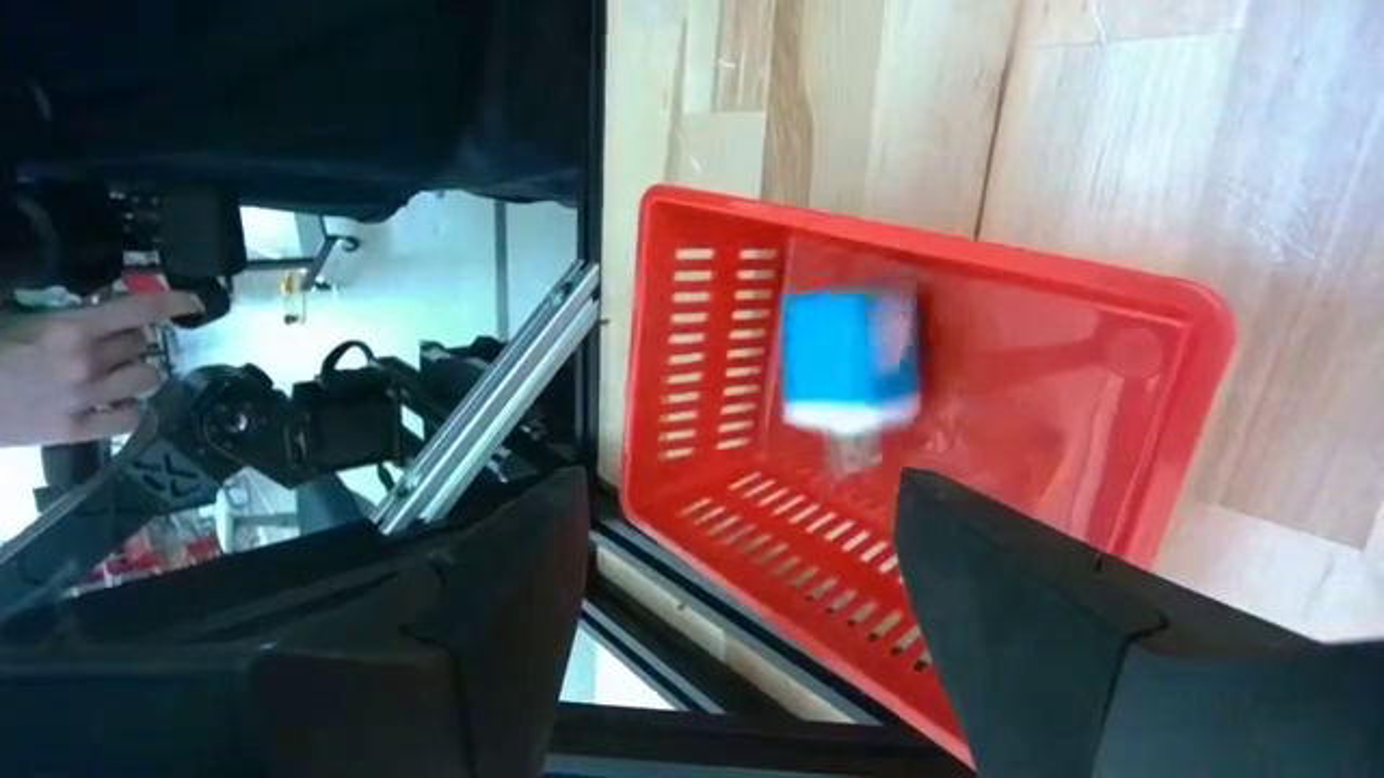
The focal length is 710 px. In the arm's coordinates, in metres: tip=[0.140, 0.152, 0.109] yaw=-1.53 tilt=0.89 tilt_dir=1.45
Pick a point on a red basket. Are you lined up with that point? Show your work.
Red basket: pixel (1078, 346)
Spot straight below the gripper: (1079, 392)
Error right in the image ≈ -0.002 m
Error up in the image ≈ 0.012 m
Image right, in the arm's axes = (cos(yaw), sin(yaw)) = (cos(-1.53), sin(-1.53)) = (0.041, -0.999)
Image up, in the arm's axes = (-sin(yaw), cos(yaw)) = (0.999, 0.041)
Move = error right × image right + error up × image up = -0.002 × (0.041, -0.999) + 0.012 × (0.999, 0.041) = (0.012, 0.002) m
Target = tip + move = (0.140, 0.152) + (0.012, 0.002) = (0.152, 0.154) m
Distance to move = √(0.012² + 0.002²) = 0.012 m
Lined up (within 0.02 m)? 0.012 < 0.02, so yes
